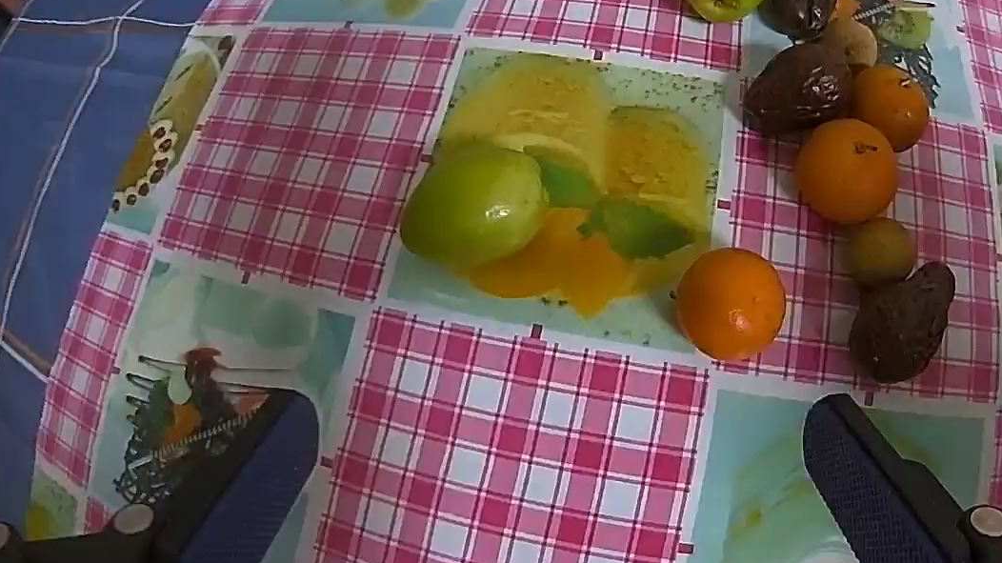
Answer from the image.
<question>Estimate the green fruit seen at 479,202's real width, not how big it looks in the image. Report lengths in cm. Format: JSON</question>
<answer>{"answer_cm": 4.3}</answer>
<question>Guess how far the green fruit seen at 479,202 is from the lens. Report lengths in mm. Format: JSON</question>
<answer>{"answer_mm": 185}</answer>
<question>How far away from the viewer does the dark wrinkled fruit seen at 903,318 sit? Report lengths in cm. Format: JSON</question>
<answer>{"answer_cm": 16.3}</answer>
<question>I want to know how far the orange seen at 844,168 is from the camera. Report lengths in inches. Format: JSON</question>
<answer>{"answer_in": 7.2}</answer>
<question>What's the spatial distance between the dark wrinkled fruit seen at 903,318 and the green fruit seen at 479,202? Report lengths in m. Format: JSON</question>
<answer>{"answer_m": 0.143}</answer>
